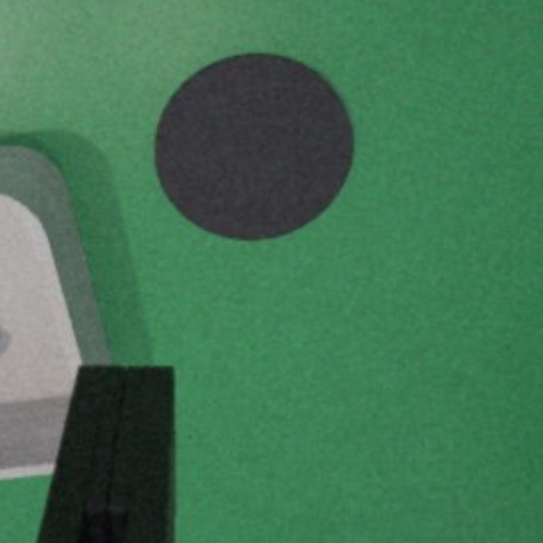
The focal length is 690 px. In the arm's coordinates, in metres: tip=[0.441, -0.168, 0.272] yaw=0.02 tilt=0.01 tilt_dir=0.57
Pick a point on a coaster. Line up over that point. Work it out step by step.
Coaster: at (253, 148)
Spot straight below the gripper: (171, 36)
Error right in the image ≈ 0.042 m
Error up in the image ≈ -0.058 m
Image right, in the arm's axes = (cos(yaw), sin(yaw)) = (cos(0.02), sin(0.02)) = (1.000, 0.020)
Image up, in the arm's axes = (-sin(yaw), cos(yaw)) = (-0.020, 1.000)
Move = error right × image right + error up × image up = 0.042 × (1.000, 0.020) + (-0.058) × (-0.020, 1.000) = (0.043, -0.057) m
New position = tip + move = (0.441, -0.168) + (0.043, -0.057) = (0.484, -0.225) m
Length of the move = √(0.043² + (-0.057)²) = 0.071 m
Already lined up (within 0.02 m)? 0.071 ≥ 0.02, so no
